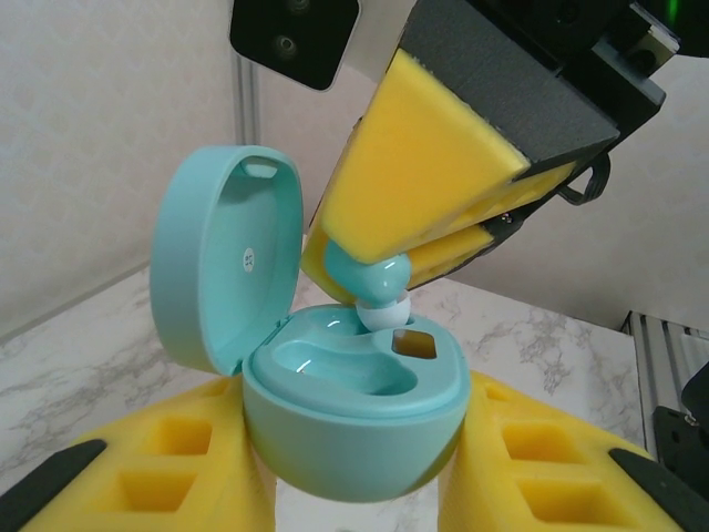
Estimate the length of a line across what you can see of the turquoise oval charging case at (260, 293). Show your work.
Real span ~ 5.7 cm
Edges: (167, 192), (431, 478)
Span in pixels = sqrt((431 - 167)**2 + (478 - 192)**2) = 389 px
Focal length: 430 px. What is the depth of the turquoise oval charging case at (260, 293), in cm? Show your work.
Distance = focal length * real span / span in pixels = 430 * 5.7 / 389 = 6.3 cm
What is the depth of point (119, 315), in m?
0.575
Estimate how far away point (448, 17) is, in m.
0.095
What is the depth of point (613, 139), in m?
0.099
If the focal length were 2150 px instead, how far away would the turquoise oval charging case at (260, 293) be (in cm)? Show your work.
Distance = focal length * real span / span in pixels = 2150 * 5.7 / 389 = 31.5 cm
